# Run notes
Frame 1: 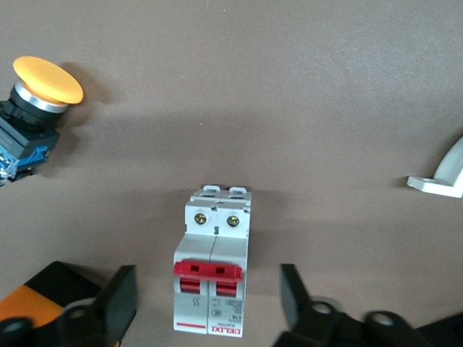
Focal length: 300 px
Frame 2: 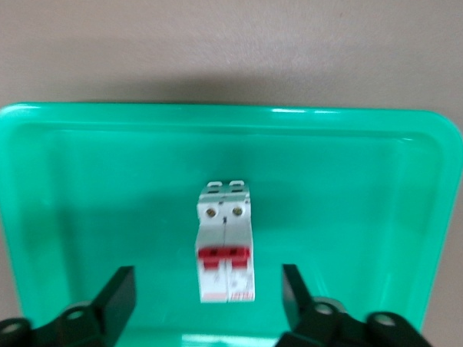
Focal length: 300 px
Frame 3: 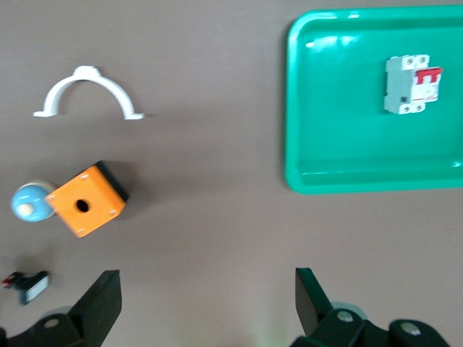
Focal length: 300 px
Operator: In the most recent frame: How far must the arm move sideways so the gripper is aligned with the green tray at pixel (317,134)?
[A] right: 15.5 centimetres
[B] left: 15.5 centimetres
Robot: A
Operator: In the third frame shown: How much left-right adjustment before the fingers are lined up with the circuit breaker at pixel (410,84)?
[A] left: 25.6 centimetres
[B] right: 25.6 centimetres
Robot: B
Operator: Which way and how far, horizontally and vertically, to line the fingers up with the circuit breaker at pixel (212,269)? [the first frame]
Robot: right: 0.4 centimetres, then up: 1.6 centimetres
